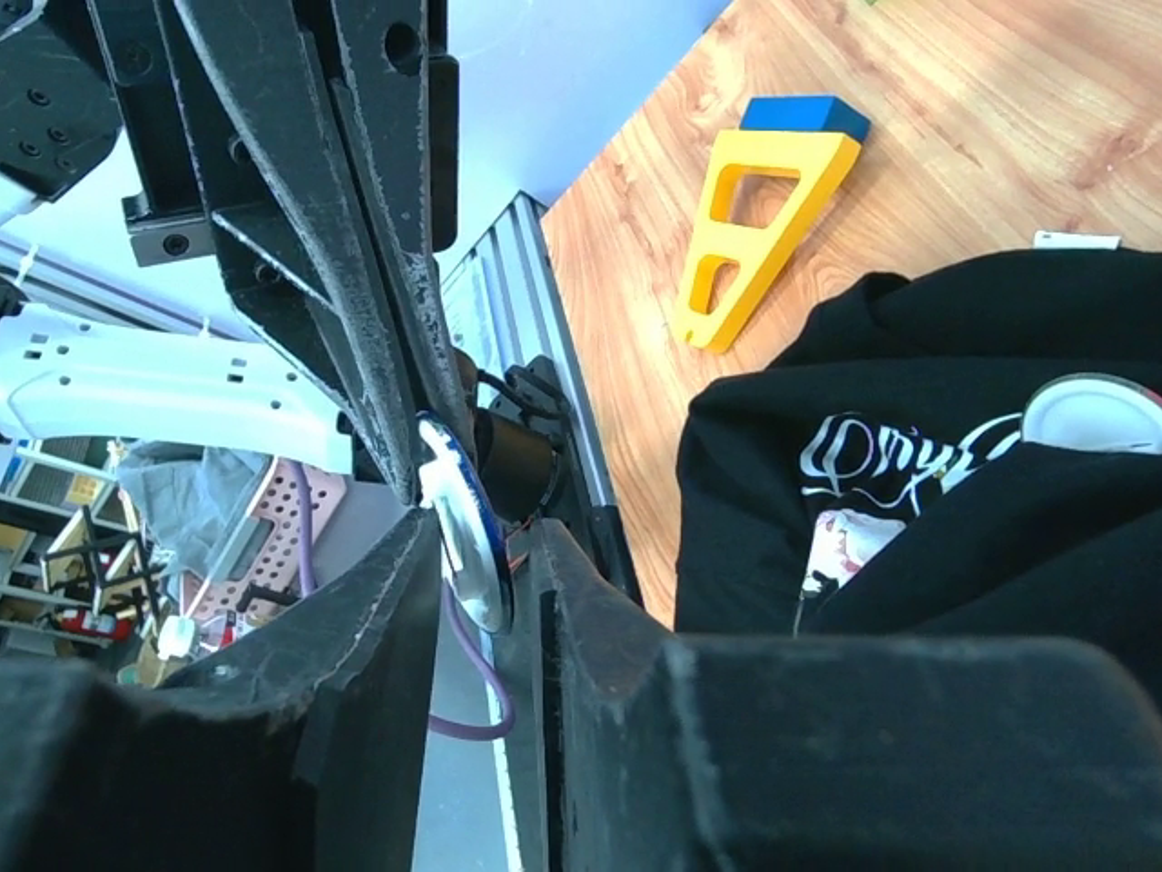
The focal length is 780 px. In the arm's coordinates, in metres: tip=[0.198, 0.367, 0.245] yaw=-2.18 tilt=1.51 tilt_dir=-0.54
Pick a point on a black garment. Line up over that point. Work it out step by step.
Black garment: at (1113, 549)
Going straight down, the gripper lands at: (484, 525)
Offset right in the image ≈ 0.069 m
Offset up in the image ≈ 0.014 m (measured in the arm's xy plane; from this camera angle, the point appears below the landing spot)
Image right, in the arm's axes = (cos(yaw), sin(yaw)) = (cos(-2.18), sin(-2.18)) = (-0.572, -0.820)
Image up, in the arm's axes = (-sin(yaw), cos(yaw)) = (0.820, -0.572)
Move = offset right * image right + offset up * image up = 0.069 * (-0.572, -0.820) + 0.014 * (0.820, -0.572) = (-0.028, -0.065) m
Goal = tip + move = (0.198, 0.367) + (-0.028, -0.065) = (0.170, 0.302) m
Distance to move = sqrt((-0.028)^2 + (-0.065)^2) = 0.071 m
Lined up before moving (within 0.02 m)? 0.071 >= 0.02, so no
